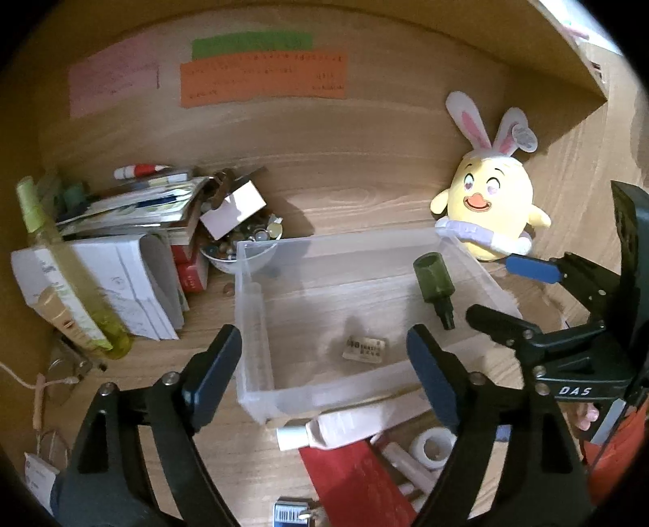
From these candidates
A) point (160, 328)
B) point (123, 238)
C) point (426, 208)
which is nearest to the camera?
point (123, 238)

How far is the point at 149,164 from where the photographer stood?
0.246 m

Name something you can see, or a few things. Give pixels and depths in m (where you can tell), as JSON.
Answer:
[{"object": "clear plastic bin", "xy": [252, 324]}, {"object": "black nozzle", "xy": [435, 283], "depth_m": 0.278}, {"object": "eraser", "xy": [363, 349], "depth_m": 0.233}, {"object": "white tube", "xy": [344, 425], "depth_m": 0.177}]

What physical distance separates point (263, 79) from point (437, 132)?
0.279 metres

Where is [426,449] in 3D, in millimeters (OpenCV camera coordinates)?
(92, 168, 163)

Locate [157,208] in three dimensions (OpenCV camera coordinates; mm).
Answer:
(-153, -49, 187)

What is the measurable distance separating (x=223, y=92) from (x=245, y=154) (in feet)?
0.299

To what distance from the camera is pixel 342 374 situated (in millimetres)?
225

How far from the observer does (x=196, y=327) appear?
25.4 centimetres

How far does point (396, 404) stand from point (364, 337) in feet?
0.251

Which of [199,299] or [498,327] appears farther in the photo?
[199,299]

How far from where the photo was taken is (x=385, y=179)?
1.243 feet

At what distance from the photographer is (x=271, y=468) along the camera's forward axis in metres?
0.151

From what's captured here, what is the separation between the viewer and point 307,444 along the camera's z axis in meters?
0.162

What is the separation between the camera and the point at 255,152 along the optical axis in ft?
0.974

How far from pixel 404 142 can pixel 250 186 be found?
0.803 feet

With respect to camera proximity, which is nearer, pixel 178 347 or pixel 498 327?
pixel 498 327

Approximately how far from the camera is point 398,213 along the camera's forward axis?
0.428m
